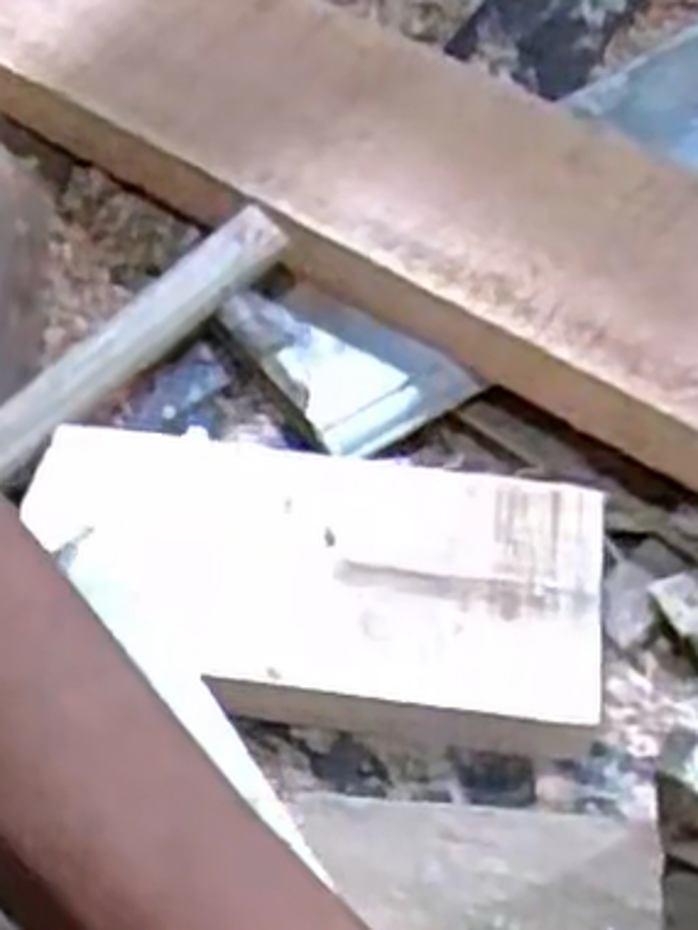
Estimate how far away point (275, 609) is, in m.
0.504
